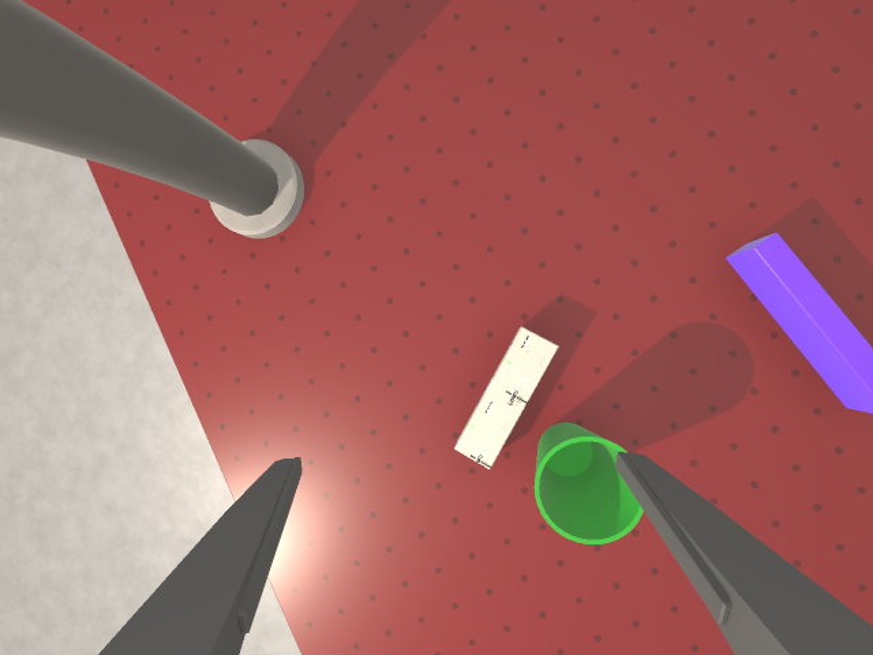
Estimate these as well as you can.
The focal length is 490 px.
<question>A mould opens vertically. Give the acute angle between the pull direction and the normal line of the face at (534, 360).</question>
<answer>About 0°.</answer>
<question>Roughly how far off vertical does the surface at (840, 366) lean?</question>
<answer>About 1°.</answer>
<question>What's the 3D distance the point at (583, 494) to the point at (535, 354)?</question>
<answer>About 11.4 centimeters.</answer>
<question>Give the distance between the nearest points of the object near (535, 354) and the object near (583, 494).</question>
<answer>About 2.5 centimeters.</answer>
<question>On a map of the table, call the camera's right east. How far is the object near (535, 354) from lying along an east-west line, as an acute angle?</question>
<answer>About 61°.</answer>
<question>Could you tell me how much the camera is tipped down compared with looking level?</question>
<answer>About 83°.</answer>
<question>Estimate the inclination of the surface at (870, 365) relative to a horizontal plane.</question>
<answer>About 0°.</answer>
